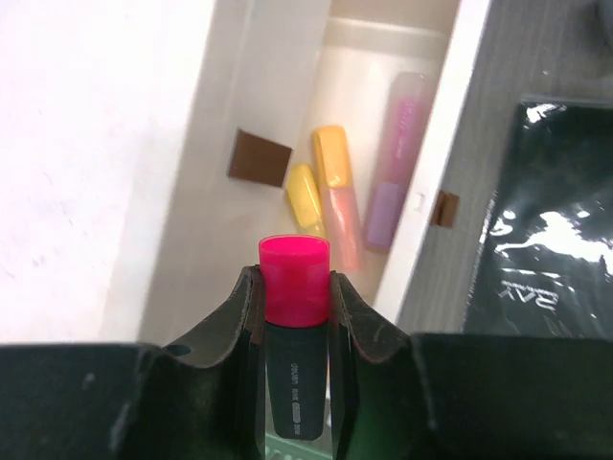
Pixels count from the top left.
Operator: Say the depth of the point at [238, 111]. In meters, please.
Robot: ~0.146 meters
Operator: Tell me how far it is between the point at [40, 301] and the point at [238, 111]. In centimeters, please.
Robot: ~11.7 centimeters
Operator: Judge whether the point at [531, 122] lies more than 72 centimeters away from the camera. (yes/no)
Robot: no
